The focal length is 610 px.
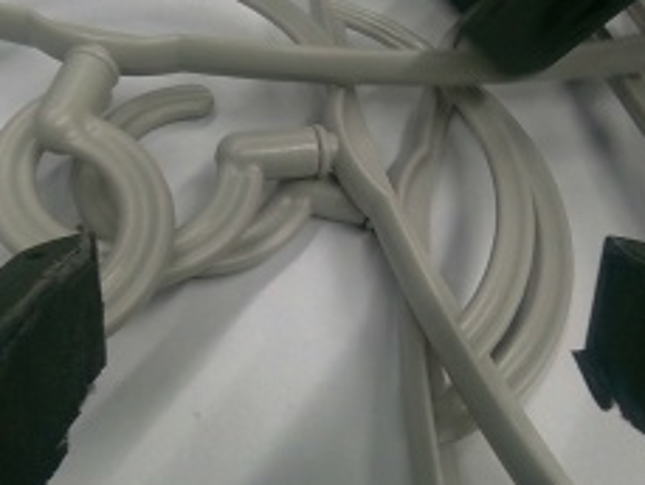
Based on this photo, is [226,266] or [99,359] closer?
[99,359]

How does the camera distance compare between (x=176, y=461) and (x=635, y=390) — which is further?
(x=176, y=461)

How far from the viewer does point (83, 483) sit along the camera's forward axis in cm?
12.8

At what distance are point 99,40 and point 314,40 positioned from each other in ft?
0.22

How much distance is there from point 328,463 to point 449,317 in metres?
0.04

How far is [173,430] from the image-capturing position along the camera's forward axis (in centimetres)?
13.7

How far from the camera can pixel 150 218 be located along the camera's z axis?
14.3 cm

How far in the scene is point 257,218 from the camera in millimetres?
163

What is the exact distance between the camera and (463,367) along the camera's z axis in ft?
0.48

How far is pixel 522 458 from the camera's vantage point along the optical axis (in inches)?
5.61

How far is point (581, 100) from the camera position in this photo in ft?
0.73

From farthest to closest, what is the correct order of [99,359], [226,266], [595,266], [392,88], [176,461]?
[392,88], [595,266], [226,266], [176,461], [99,359]

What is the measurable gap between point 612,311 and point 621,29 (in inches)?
7.60

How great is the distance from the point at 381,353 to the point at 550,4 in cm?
9.1

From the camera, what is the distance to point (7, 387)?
0.06 metres

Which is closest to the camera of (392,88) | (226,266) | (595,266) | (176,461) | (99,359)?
(99,359)

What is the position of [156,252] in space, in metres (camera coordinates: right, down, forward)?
(-0.039, 0.002, 0.141)

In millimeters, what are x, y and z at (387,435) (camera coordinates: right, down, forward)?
(15, 45, 144)

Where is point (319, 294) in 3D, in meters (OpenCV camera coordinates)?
(-0.001, 0.014, 0.161)

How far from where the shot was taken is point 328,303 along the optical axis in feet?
0.53

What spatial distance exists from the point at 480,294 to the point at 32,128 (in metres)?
0.13

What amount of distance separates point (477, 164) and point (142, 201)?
10.6 centimetres

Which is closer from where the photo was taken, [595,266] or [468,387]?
[468,387]
